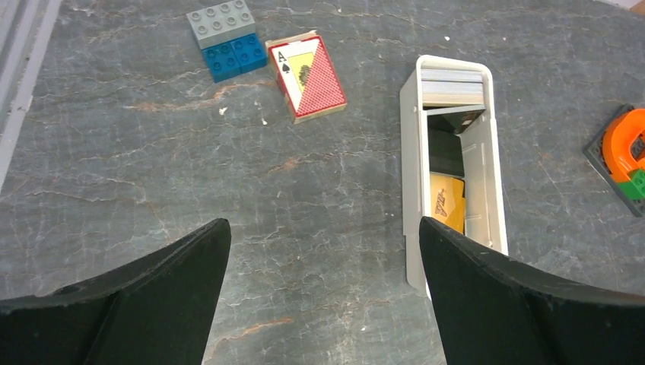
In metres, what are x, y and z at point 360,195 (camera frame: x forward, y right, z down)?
(0.389, 0.039, 0.014)

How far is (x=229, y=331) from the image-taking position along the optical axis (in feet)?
1.085

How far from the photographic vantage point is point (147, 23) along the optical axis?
1.208ft

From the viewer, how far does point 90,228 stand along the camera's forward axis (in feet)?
1.046

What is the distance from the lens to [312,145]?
0.387 m

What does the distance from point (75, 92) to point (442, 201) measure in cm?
41.8

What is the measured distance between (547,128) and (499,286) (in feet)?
1.616

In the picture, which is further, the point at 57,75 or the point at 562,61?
the point at 562,61

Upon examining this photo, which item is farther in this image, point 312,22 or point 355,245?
point 312,22

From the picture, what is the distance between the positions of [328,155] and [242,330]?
0.210 metres

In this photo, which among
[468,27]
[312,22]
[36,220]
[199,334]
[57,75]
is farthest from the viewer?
[468,27]

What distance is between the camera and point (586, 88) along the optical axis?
50.7 centimetres

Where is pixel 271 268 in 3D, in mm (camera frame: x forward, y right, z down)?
(351, -60, 90)

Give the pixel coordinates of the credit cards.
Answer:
(447, 201)

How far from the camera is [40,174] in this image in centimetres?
31.7

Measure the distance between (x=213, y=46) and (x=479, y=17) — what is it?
38.3 cm

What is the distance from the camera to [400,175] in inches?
15.97

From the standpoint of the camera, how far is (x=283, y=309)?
34.6 cm
